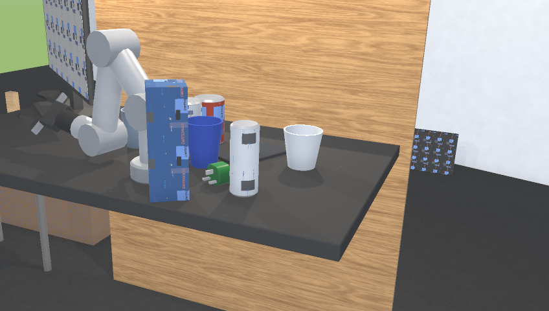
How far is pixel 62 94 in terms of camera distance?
1.197m

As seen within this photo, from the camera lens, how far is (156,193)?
92.6 centimetres

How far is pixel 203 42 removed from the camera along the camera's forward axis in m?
1.636

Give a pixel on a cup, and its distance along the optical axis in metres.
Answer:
[204, 140], 1.076 metres

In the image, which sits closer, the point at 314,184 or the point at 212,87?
the point at 314,184

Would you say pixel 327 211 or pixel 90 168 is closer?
pixel 327 211

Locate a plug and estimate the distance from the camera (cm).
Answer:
(217, 173), 100.2 cm

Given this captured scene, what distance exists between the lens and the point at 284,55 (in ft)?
5.089

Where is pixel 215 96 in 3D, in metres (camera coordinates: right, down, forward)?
(-0.139, -0.141, 1.259)

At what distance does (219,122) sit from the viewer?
44.17 inches

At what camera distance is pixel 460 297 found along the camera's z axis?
2.041 metres

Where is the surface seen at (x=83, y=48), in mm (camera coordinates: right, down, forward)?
(-445, -250, 1238)

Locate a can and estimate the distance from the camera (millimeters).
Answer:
(244, 158), 940 millimeters

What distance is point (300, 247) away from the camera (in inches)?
32.88

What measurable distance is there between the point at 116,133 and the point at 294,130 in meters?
0.375

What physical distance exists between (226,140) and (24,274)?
50.00 inches

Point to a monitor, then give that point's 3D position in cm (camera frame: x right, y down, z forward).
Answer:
(68, 53), at (-54.1, -26.8, 139.5)

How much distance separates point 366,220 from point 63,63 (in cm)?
98.7

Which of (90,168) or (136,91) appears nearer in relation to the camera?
(136,91)

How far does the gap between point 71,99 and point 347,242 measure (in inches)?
39.06

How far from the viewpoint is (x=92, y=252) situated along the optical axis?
2266 millimetres
